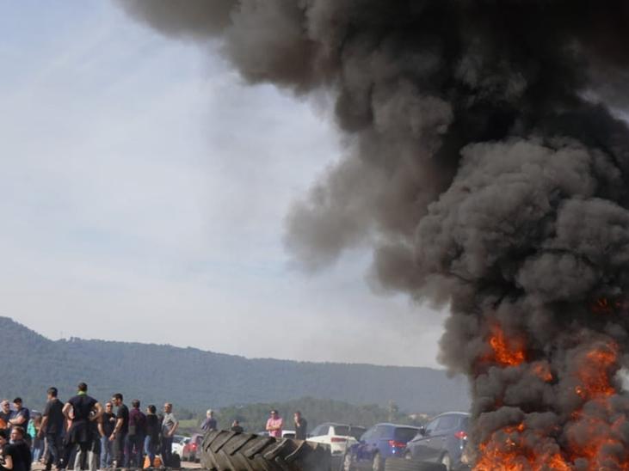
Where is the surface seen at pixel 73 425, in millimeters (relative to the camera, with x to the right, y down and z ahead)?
(-5421, 4271, 20522)

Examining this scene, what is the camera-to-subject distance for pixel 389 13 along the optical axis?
63.5ft

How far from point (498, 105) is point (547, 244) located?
3.68m

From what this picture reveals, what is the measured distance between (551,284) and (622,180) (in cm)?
310

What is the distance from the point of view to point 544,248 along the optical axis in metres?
16.3

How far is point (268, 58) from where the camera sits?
21.0 m

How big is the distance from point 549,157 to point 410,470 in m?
8.51

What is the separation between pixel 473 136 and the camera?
18.7 m

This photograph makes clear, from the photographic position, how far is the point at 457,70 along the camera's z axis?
18.8 meters

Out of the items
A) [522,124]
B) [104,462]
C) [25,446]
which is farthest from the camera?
[104,462]

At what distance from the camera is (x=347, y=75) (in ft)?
65.9

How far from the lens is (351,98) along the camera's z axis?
20.5 m

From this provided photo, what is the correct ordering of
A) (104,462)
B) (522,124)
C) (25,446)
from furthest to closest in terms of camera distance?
(104,462) → (522,124) → (25,446)

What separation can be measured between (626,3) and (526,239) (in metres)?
6.05

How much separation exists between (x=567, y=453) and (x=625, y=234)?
12.6ft

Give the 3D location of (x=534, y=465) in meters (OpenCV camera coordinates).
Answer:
(3.64, 3.81, 15.40)

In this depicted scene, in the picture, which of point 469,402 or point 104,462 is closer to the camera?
point 469,402

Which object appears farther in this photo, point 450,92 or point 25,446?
point 450,92

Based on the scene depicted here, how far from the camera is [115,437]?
22.2 meters

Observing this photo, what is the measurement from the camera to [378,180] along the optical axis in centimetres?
2037

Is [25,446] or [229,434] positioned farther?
[229,434]

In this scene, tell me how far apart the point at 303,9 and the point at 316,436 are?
16.2 metres

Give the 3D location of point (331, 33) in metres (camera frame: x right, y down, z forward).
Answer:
(0.37, -4.36, 19.92)
